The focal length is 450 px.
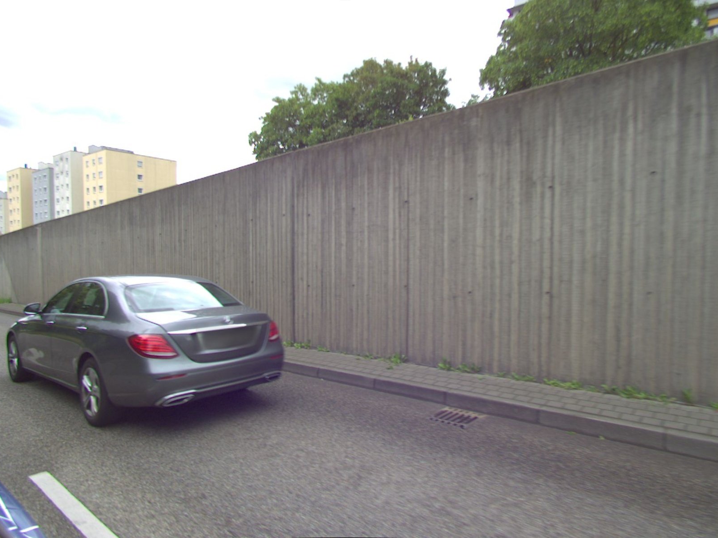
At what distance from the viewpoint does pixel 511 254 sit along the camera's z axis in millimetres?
5277

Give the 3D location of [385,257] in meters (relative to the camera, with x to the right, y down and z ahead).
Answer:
(0.38, -0.16, 6.40)

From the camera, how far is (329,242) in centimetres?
704

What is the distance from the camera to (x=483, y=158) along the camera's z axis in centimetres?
553

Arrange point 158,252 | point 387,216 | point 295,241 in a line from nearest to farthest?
point 387,216
point 295,241
point 158,252

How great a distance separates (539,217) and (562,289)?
812 mm

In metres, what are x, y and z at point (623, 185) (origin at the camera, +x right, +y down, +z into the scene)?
(2.65, -0.81, 4.55)

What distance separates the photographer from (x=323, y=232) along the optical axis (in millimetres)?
7140

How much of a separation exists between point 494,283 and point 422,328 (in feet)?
3.83

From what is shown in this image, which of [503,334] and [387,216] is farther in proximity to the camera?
[387,216]

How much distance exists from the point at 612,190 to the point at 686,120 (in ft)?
2.71

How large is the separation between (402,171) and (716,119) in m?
3.34

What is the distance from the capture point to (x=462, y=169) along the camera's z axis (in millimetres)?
5602

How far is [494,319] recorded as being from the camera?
5.44 meters

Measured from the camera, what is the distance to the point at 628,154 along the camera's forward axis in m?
4.53

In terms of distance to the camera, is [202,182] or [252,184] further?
[202,182]

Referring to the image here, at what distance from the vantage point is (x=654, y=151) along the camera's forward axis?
4.38 meters

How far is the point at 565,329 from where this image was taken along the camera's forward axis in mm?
4931

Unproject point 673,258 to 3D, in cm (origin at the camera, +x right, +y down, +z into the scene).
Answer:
(298, -10, 431)

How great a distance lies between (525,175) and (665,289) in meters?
1.79

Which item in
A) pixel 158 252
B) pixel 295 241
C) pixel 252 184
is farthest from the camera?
pixel 158 252

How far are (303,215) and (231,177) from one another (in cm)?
223

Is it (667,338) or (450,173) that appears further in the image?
(450,173)
